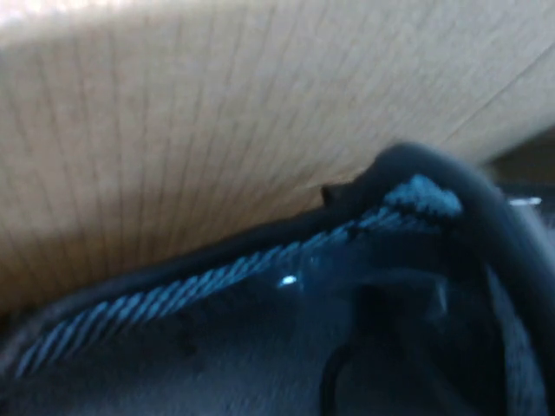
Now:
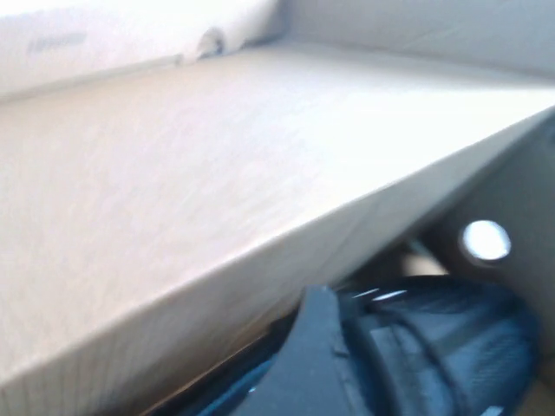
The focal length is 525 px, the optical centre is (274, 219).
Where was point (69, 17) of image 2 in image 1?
out of view
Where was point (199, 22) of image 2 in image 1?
out of view
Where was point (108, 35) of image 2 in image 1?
out of view
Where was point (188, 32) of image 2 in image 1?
out of view
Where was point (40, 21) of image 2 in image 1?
out of view
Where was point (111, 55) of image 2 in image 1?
out of view
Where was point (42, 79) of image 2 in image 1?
out of view
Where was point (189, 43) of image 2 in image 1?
out of view
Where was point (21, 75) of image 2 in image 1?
out of view
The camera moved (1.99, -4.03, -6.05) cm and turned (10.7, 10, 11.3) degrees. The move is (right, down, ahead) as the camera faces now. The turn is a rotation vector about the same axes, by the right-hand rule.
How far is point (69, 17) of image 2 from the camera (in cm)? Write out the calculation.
In image 1: out of view, so can't triangulate
Estimated depth ≈ 28.8 cm
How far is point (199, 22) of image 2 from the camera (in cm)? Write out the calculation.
In image 1: out of view, so can't triangulate
Estimated depth ≈ 34.4 cm
